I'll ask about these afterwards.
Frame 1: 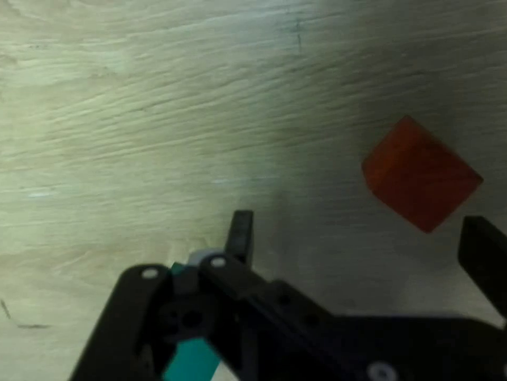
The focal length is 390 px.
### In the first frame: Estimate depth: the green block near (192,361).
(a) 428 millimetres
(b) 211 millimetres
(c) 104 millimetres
(b) 211 millimetres

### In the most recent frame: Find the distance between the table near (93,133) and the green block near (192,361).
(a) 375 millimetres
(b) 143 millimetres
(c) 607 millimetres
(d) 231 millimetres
(b) 143 millimetres

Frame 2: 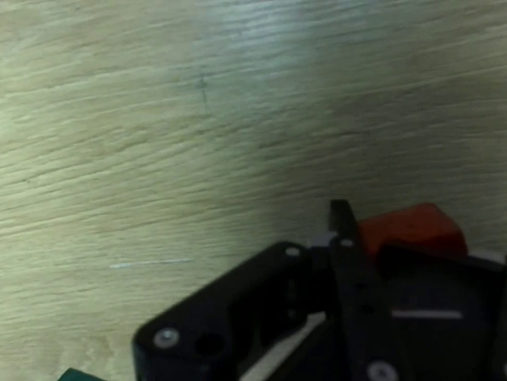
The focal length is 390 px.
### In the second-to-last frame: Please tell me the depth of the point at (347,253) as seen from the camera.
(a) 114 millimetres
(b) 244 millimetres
(b) 244 millimetres

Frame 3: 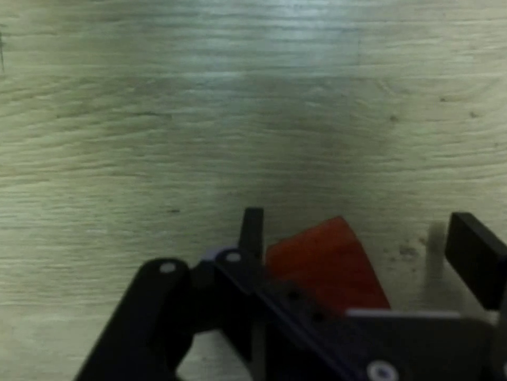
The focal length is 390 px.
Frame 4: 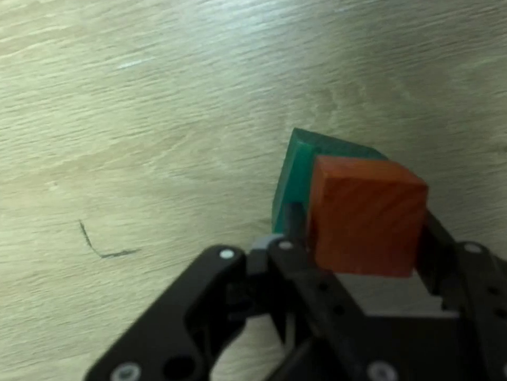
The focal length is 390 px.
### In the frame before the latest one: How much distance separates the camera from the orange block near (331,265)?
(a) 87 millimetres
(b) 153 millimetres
(b) 153 millimetres

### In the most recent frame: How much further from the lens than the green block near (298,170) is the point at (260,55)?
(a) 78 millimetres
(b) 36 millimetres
(b) 36 millimetres

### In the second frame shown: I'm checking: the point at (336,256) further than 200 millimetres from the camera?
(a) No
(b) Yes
(a) No

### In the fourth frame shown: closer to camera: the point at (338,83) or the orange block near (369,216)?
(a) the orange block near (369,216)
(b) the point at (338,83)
(a) the orange block near (369,216)

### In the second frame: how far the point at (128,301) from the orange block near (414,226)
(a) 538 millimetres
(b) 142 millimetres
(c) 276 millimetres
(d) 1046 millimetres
(b) 142 millimetres

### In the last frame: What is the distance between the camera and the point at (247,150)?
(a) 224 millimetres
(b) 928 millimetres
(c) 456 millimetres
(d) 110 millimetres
(a) 224 millimetres

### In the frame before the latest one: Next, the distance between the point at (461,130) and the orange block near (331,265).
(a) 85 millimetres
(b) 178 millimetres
(a) 85 millimetres

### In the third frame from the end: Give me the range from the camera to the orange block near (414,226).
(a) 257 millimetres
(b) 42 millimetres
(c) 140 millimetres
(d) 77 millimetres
(c) 140 millimetres

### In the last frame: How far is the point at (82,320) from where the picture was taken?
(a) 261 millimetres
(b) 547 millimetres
(a) 261 millimetres

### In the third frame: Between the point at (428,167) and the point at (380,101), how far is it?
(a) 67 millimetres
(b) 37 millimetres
(b) 37 millimetres

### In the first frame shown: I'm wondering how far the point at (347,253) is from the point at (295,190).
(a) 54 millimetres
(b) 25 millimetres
(a) 54 millimetres

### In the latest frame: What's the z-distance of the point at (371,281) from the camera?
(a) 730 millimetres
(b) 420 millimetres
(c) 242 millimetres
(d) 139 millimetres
(c) 242 millimetres

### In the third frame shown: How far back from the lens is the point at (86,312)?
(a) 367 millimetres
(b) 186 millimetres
(b) 186 millimetres

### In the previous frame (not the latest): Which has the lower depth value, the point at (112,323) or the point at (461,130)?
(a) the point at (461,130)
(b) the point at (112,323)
(b) the point at (112,323)

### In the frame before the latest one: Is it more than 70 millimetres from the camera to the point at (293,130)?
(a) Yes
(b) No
(a) Yes

